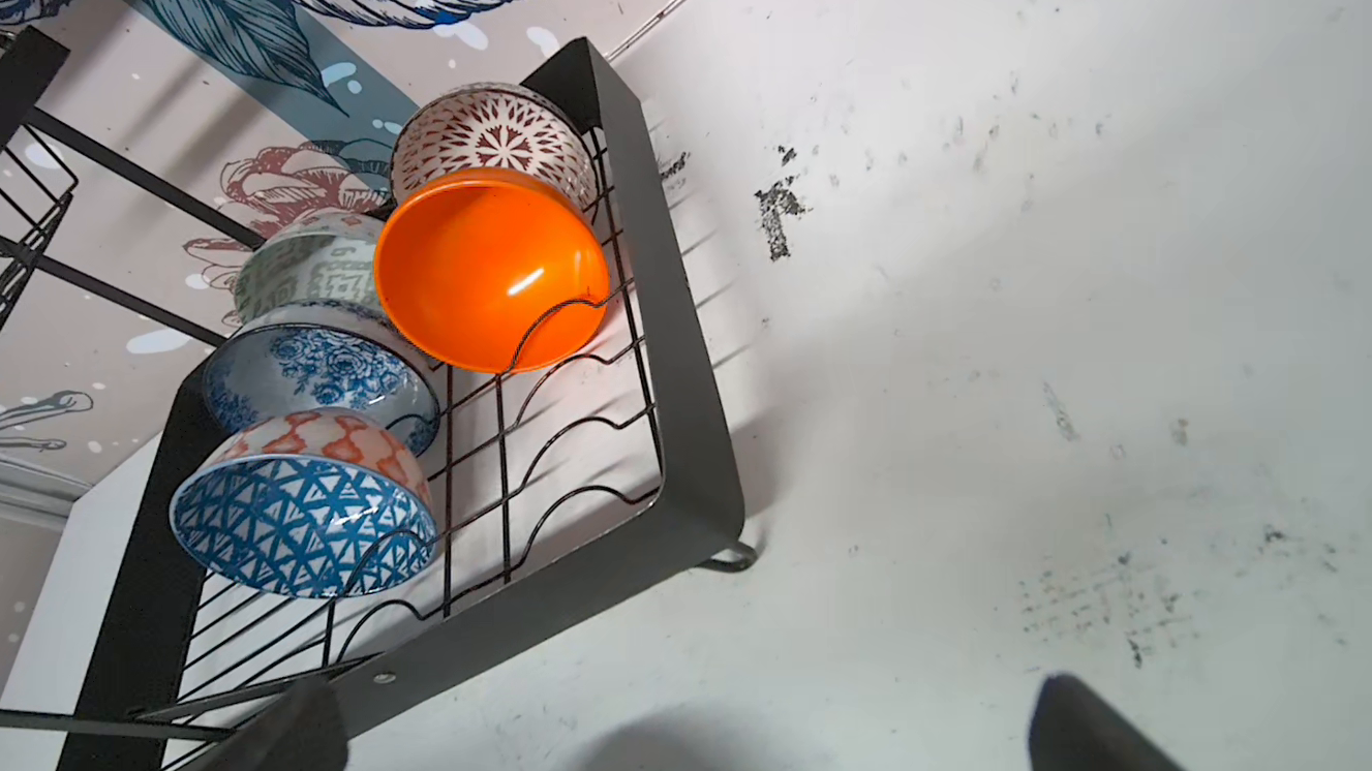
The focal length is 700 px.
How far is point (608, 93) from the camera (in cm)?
37.1
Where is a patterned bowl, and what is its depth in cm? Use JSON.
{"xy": [482, 126], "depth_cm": 36.8}
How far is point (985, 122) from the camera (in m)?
0.304
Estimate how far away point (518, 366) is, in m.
0.382
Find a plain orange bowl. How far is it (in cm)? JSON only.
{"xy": [489, 251], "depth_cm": 35.8}
